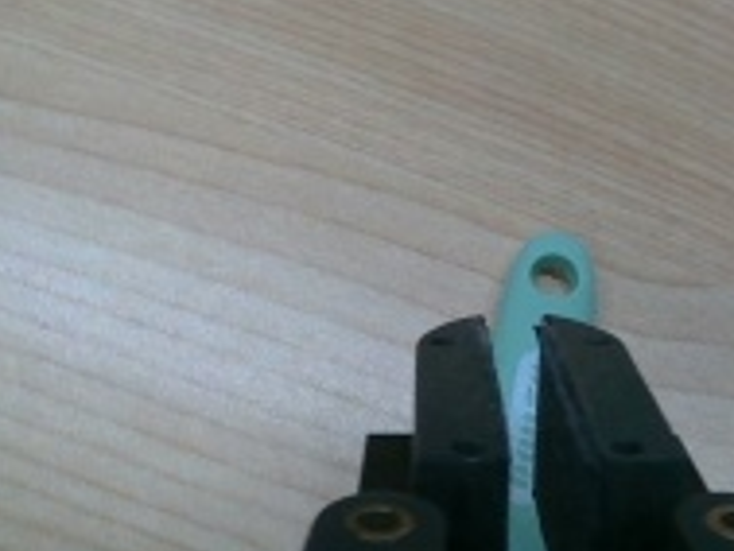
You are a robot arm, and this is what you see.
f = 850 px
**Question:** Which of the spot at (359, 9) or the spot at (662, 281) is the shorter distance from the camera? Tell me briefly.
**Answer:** That would be the spot at (662, 281).

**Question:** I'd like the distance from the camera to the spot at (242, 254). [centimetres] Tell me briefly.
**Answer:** I'd say 15.3 cm.

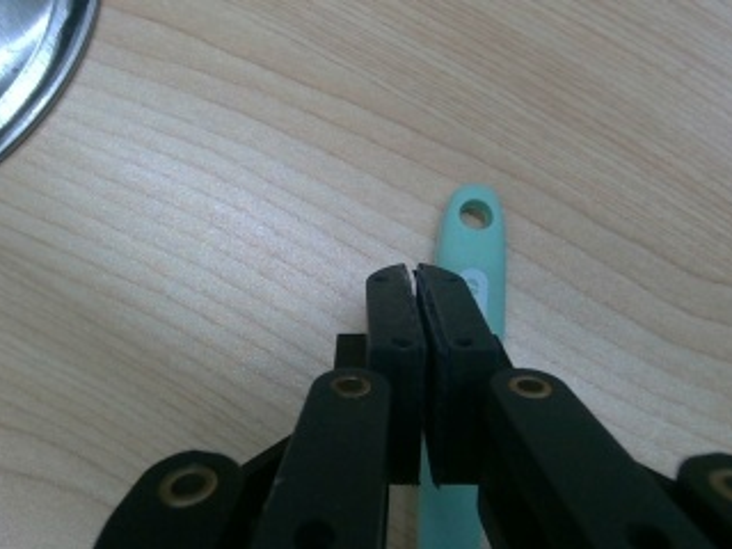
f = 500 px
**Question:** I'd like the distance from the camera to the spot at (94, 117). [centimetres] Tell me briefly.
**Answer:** I'd say 12.9 cm.

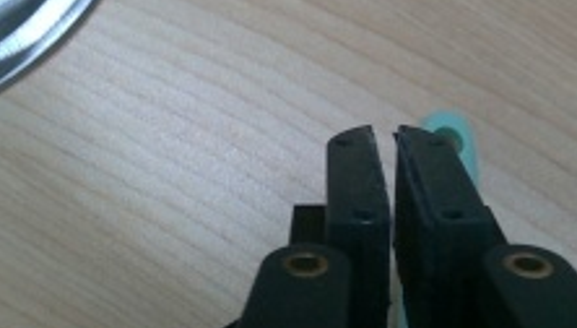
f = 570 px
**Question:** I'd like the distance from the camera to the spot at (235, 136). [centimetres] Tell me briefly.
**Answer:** I'd say 14.4 cm.

